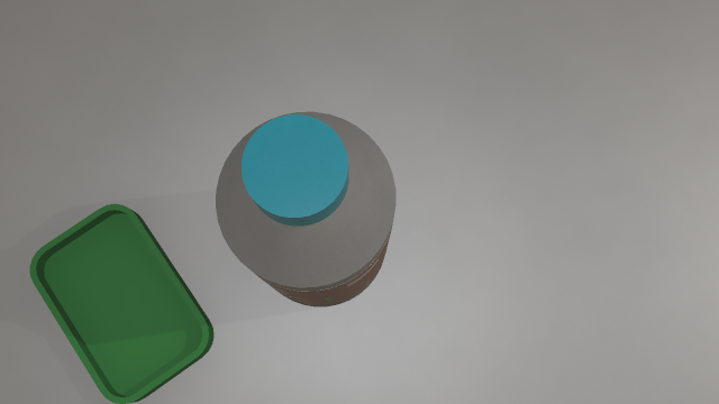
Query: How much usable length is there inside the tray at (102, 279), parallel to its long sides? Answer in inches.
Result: 3.0 in
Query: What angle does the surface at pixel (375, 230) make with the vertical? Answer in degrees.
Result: 33 degrees
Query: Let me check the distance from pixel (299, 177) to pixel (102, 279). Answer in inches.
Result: 6.5 in
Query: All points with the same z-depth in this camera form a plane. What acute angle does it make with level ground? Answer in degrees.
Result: 12 degrees
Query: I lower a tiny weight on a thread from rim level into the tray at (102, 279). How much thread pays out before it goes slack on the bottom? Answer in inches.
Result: 0.3 in
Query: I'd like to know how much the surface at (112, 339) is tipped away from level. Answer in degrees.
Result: 0 degrees
